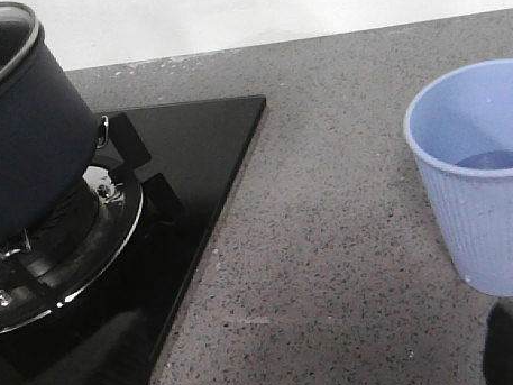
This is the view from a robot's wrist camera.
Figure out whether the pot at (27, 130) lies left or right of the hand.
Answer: Easy: left.
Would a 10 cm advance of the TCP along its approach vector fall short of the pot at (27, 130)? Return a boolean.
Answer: true
